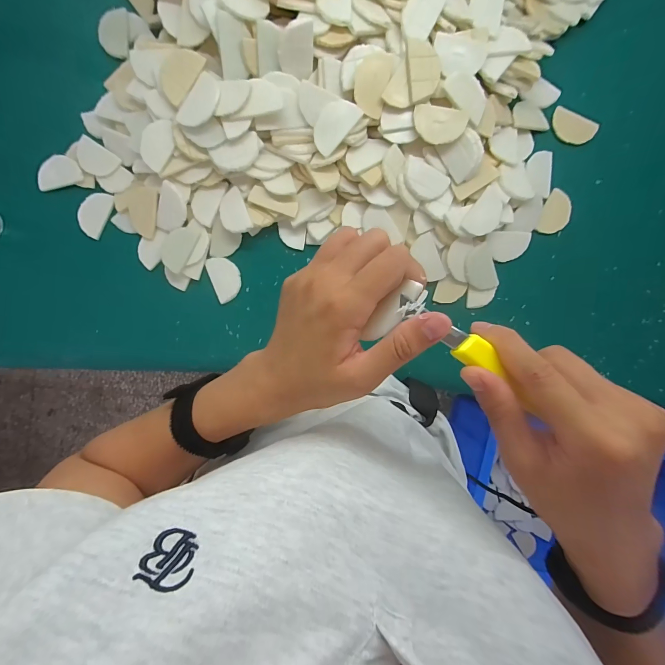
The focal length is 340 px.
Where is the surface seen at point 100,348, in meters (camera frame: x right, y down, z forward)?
(-0.347, 0.024, 0.510)

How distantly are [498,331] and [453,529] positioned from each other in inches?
4.27

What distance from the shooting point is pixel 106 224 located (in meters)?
0.506

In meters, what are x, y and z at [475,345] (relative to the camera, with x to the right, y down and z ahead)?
(0.076, 0.007, 0.180)

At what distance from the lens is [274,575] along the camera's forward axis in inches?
5.44

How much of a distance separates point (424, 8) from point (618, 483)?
0.543m

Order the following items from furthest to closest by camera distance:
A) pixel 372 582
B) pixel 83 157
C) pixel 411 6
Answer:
1. pixel 83 157
2. pixel 411 6
3. pixel 372 582

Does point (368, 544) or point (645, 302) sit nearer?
point (368, 544)

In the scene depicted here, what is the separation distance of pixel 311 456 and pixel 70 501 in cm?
13.2

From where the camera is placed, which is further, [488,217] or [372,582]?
[488,217]

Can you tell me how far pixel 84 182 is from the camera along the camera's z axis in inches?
19.77

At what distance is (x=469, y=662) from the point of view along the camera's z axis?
0.480ft

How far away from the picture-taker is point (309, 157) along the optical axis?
46.0cm

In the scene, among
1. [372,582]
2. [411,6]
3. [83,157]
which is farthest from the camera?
[83,157]

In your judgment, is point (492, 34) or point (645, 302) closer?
point (492, 34)

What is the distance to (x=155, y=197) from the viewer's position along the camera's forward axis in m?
0.485

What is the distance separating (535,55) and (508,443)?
54.4cm

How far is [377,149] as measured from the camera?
456 mm

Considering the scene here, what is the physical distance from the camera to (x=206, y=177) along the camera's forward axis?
47.5 centimetres

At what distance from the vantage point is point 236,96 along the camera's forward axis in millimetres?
422

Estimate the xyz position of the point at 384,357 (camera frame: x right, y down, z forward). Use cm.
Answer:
(2.7, 1.3, 17.4)

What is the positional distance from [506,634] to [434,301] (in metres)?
0.412

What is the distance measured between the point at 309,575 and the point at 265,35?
0.535 meters
